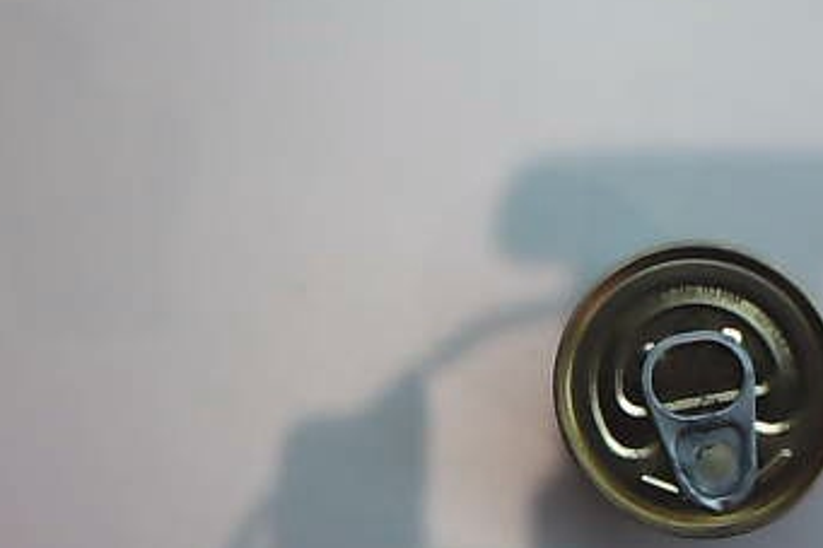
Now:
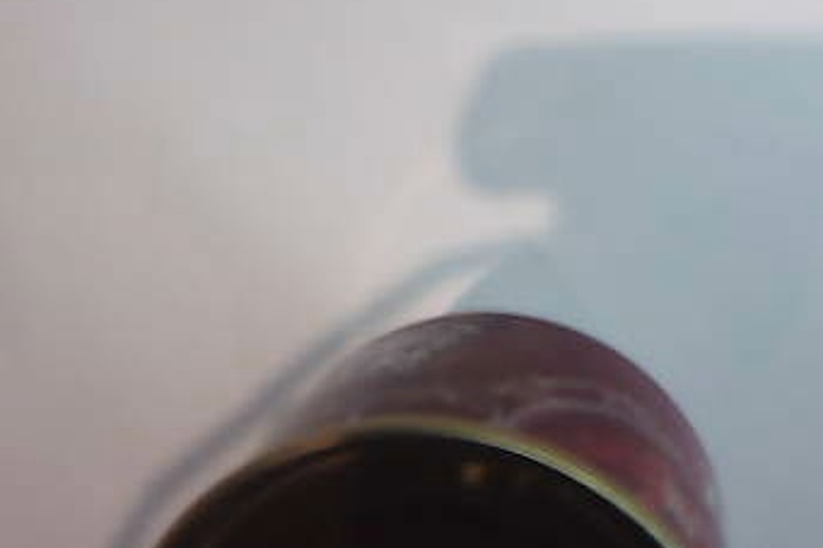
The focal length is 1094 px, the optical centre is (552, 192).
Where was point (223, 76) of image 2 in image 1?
out of view
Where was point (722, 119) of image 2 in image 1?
out of view
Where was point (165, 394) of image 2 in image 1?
out of view
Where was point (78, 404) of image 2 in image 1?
out of view
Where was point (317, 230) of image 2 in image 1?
out of view
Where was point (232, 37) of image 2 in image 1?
out of view
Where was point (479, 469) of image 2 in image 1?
moved
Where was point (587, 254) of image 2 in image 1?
out of view
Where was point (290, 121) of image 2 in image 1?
out of view
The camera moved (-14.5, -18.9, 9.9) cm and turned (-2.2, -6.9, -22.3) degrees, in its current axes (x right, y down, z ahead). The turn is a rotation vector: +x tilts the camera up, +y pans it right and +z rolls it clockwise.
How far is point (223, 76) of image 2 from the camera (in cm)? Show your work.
Match in image 1: out of view, so can't triangulate
Estimated depth: about 20.0 cm
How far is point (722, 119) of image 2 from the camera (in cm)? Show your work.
Match in image 1: out of view, so can't triangulate
Estimated depth: about 19.0 cm
